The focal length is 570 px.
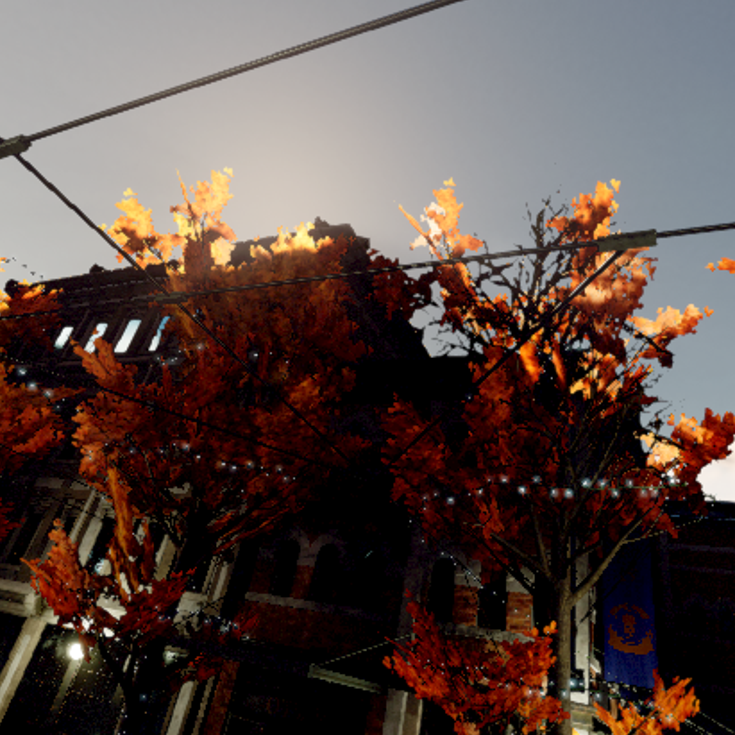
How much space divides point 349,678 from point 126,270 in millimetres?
16321

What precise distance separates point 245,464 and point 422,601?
15.4 ft

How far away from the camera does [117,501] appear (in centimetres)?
875

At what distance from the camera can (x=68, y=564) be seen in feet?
25.8

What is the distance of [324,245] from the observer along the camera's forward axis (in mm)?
9875

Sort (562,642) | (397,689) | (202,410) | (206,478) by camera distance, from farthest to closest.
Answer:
(397,689)
(206,478)
(202,410)
(562,642)

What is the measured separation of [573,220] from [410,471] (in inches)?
170

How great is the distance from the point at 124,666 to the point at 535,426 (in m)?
10.8

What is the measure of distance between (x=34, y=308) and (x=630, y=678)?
15358mm

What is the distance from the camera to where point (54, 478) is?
17.2 metres

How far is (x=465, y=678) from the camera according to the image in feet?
24.2

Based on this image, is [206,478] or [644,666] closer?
[206,478]

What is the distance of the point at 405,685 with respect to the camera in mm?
10361

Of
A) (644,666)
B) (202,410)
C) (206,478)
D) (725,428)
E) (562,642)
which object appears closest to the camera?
(725,428)

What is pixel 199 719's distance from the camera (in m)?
11.6

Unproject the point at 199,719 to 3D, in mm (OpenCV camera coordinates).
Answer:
(-3228, 6711, 11641)

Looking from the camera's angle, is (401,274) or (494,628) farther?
(494,628)

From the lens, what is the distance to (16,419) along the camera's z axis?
46.4ft

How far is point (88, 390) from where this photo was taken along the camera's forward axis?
18780mm

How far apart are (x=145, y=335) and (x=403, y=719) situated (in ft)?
45.7

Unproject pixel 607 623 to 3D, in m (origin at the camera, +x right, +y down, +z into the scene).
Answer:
(3.95, 4.17, 9.75)

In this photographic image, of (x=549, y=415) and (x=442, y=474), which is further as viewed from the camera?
(x=549, y=415)

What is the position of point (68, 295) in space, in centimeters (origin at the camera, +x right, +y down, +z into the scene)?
(-1166, -286, 2235)
